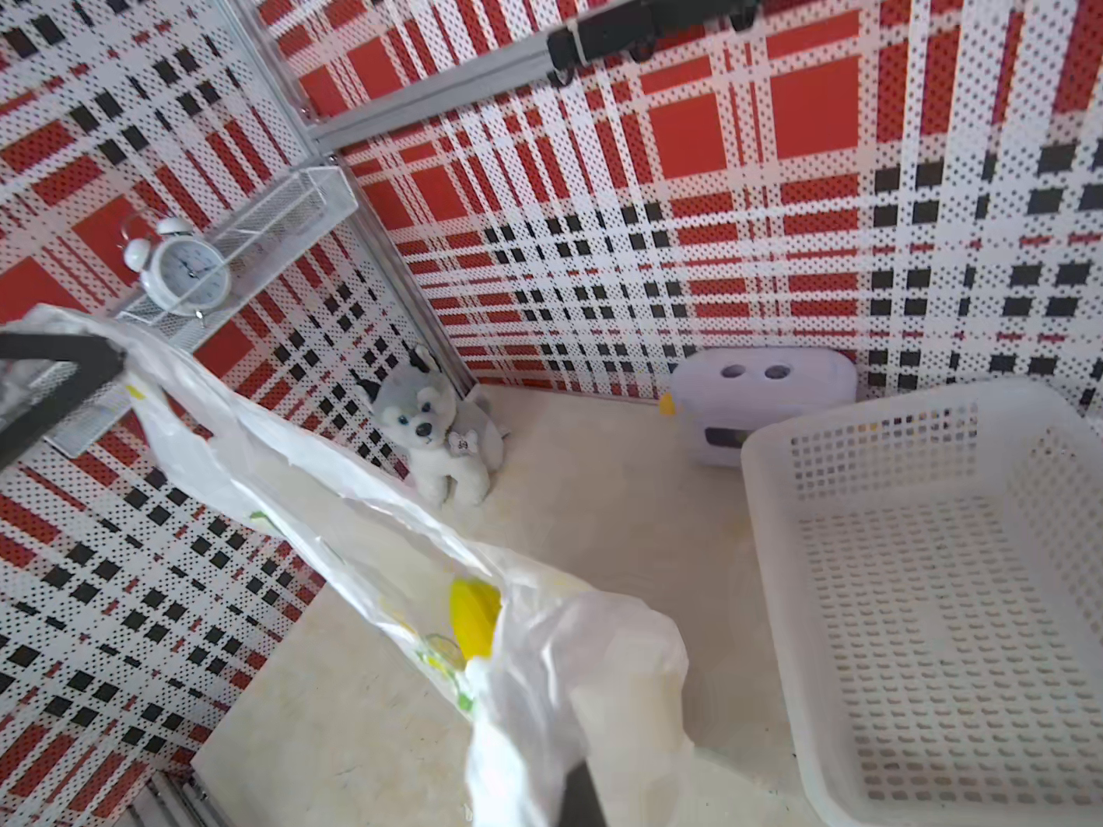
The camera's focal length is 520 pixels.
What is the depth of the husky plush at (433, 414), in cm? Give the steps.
Actual span ≈ 22.4 cm
Edges: (401, 363), (484, 496)
Apparent span = √((484 − 401)² + (496 − 363)²) = 157 px
Distance from the camera = focal length × actual span / apparent span = 520 × 22.4 / 157 = 74.2 cm
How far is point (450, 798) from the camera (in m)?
0.546
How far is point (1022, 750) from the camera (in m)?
0.399
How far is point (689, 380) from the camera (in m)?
0.641
